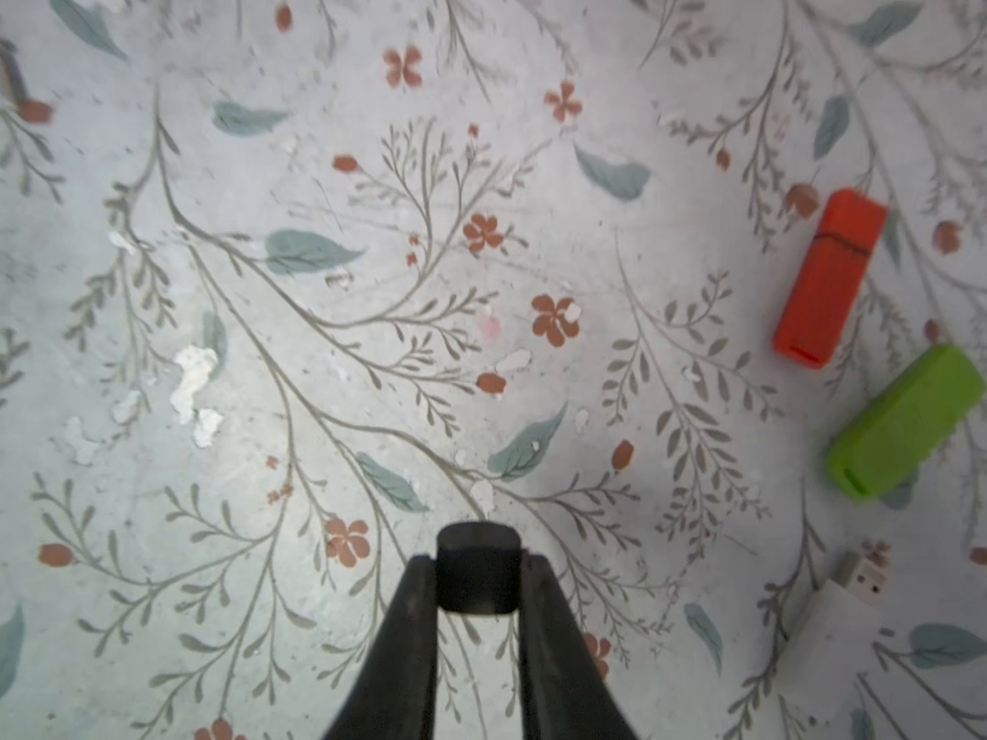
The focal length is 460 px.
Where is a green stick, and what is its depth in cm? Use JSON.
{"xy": [905, 424], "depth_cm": 14.8}
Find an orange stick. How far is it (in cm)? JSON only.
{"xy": [828, 280], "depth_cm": 14.9}
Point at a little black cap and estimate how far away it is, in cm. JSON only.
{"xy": [477, 591], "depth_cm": 9.0}
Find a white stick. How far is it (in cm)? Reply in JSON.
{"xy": [828, 607], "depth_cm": 14.7}
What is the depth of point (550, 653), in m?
0.069
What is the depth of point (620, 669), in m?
0.151
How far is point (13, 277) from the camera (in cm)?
14.6
